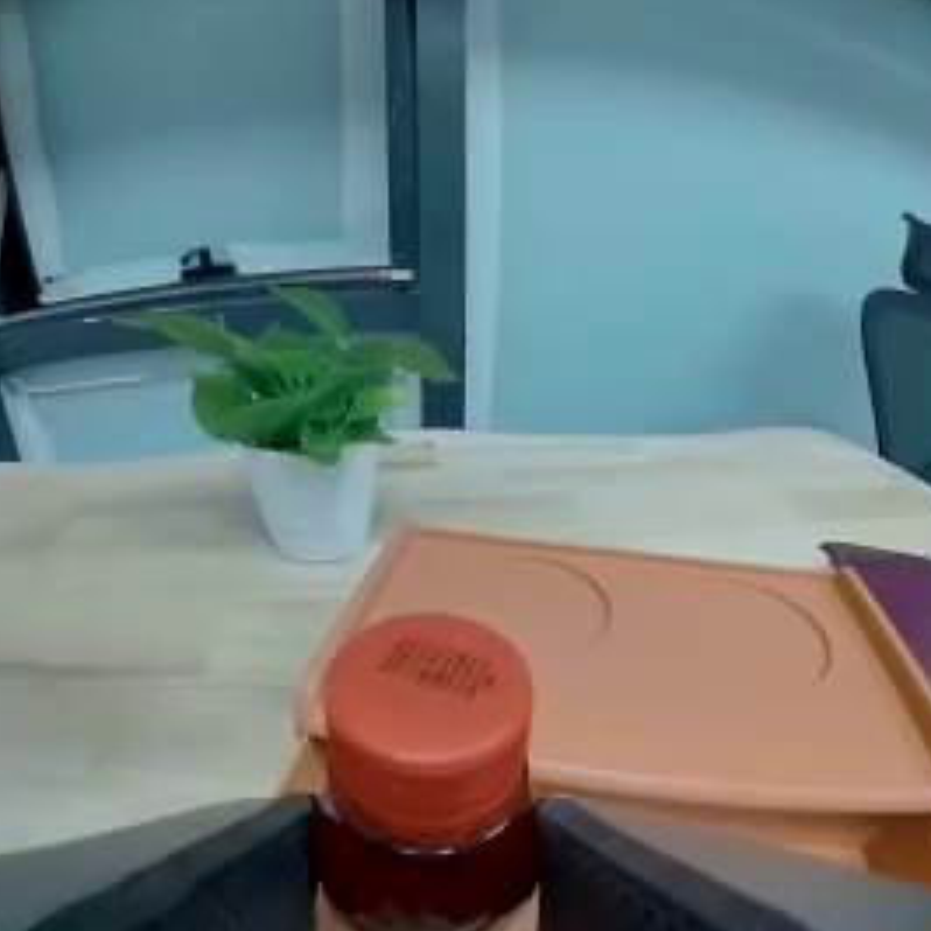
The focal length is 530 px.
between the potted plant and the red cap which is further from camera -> the potted plant
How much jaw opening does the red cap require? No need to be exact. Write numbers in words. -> three centimetres
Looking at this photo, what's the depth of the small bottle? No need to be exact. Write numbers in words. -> nine centimetres
